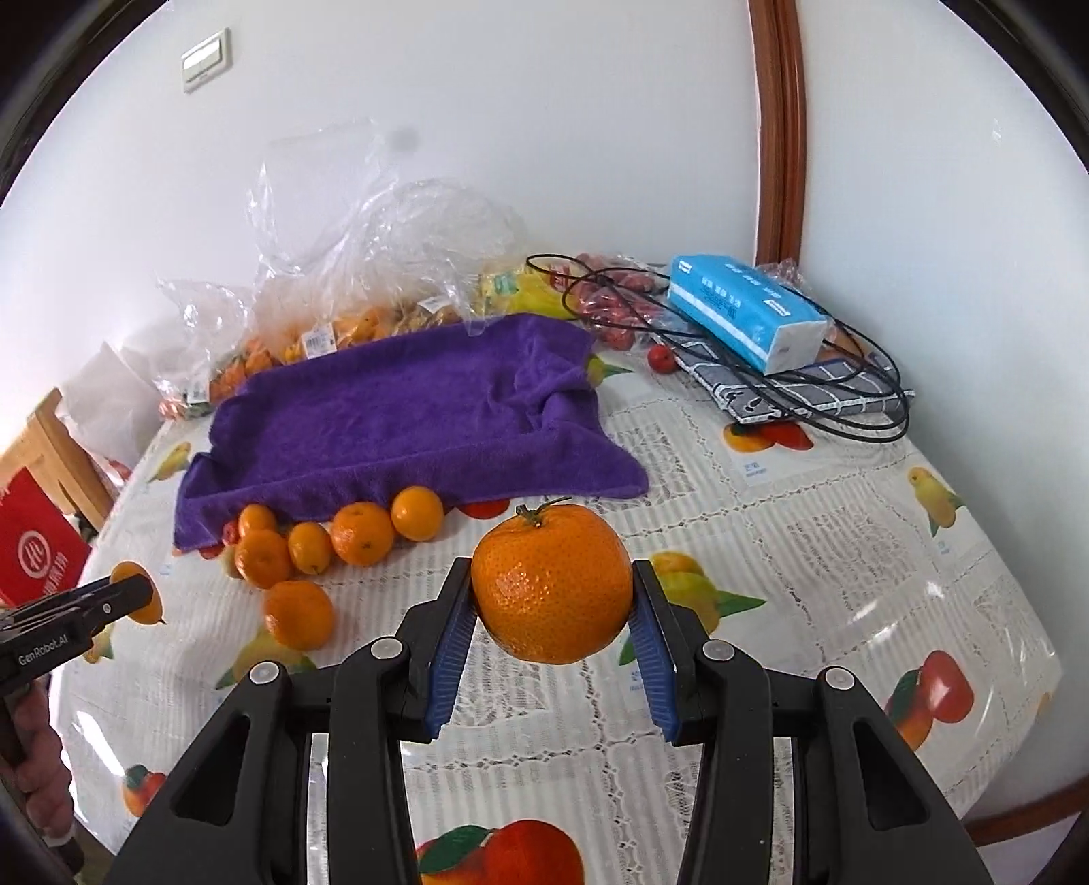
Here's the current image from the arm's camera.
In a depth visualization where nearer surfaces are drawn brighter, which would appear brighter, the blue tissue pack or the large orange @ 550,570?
the large orange
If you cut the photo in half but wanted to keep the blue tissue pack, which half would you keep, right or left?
right
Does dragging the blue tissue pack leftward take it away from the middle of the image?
no
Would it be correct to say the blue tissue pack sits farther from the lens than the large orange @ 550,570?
yes
